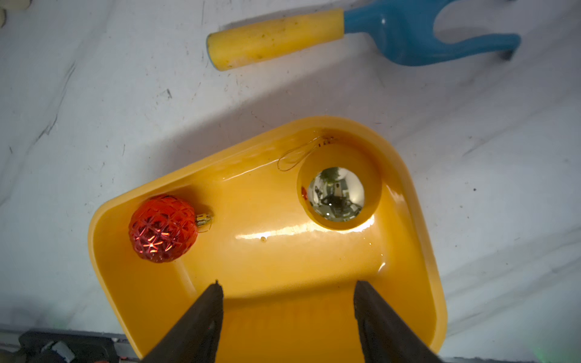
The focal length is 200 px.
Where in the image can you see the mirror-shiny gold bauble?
[338, 193]

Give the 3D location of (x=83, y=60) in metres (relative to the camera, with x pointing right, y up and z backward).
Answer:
(-0.209, 0.112, -0.208)

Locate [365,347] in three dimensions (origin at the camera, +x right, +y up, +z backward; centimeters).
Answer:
(3.2, -6.5, -8.4)

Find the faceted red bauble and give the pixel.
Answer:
(163, 228)

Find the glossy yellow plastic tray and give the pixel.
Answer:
(283,261)

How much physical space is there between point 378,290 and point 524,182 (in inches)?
5.24

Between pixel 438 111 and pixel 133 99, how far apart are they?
0.900 feet

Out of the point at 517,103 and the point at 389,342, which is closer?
the point at 389,342

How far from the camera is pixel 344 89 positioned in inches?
6.36

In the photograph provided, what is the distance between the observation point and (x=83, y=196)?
246 mm

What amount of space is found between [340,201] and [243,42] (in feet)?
0.417

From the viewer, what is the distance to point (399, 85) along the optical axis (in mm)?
153

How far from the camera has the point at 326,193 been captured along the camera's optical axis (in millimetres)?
129

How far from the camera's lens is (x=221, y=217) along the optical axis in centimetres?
20.9

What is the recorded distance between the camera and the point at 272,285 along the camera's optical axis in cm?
21.1

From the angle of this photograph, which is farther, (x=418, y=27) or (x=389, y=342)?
(x=418, y=27)

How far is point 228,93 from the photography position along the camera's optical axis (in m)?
0.183

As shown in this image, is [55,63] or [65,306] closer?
[55,63]

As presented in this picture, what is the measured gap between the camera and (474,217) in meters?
0.160

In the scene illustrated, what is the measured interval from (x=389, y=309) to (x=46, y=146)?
0.377 meters
